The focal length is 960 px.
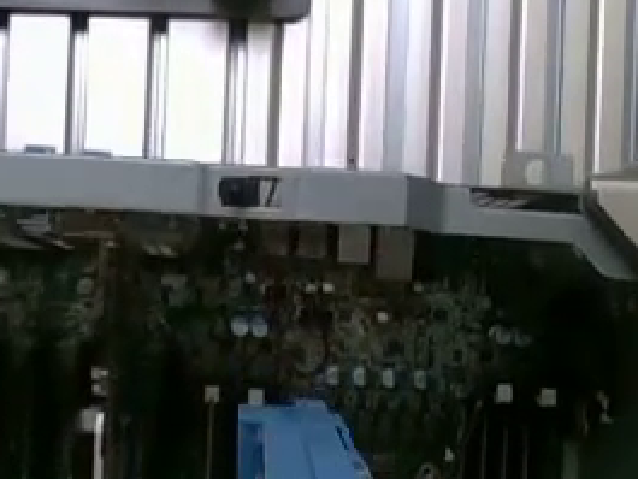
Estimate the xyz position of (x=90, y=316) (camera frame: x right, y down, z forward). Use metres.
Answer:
(-0.109, 0.037, 0.446)

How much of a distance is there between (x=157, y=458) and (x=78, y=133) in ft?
0.536

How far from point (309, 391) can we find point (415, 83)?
163 millimetres

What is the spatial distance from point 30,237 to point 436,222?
6.73 inches

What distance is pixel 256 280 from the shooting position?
17.83 inches

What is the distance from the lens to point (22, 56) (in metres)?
0.469

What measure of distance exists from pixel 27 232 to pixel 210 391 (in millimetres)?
116

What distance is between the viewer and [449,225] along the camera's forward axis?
1.067 ft

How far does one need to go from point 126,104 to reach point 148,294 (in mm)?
96

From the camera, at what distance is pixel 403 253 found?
43.2 centimetres

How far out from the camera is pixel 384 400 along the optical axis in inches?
17.94

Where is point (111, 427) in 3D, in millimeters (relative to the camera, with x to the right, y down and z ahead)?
(-84, 76, 379)

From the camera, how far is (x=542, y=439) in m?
0.462

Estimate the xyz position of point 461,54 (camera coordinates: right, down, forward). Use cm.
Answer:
(7.0, -9.2, 49.5)

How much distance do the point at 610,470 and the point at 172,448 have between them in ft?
0.648

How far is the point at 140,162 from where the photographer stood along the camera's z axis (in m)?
0.301

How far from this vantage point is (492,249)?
46.1 cm

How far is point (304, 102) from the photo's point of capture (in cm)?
48.3
